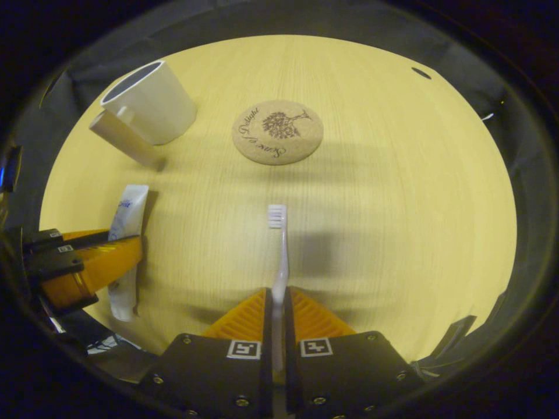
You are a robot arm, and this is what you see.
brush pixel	(280, 290)
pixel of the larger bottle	not in this picture
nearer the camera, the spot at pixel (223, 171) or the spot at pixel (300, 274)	the spot at pixel (300, 274)
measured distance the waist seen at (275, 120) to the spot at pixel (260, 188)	not found
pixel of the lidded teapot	not visible
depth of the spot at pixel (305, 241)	13.6cm
